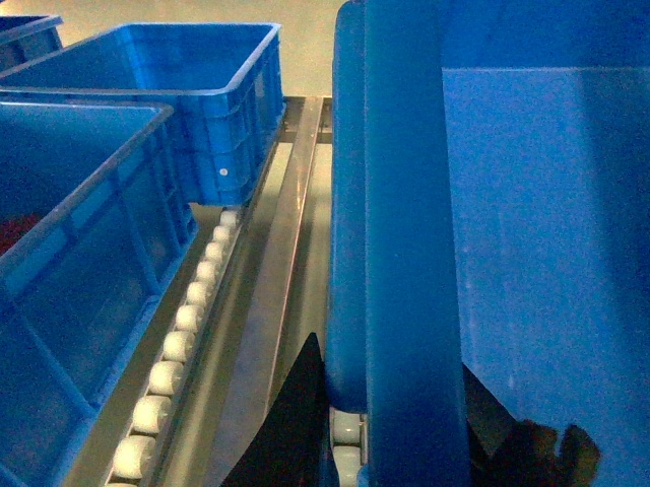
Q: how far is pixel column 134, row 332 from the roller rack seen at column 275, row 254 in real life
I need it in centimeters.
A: 18.5 cm
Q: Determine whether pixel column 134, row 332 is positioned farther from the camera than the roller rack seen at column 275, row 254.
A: no
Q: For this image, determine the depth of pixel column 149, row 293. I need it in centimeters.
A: 43.2 cm
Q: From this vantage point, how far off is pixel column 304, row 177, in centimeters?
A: 63.5 cm
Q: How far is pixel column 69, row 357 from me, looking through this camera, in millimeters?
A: 312 mm
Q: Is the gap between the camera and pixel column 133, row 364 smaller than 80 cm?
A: yes
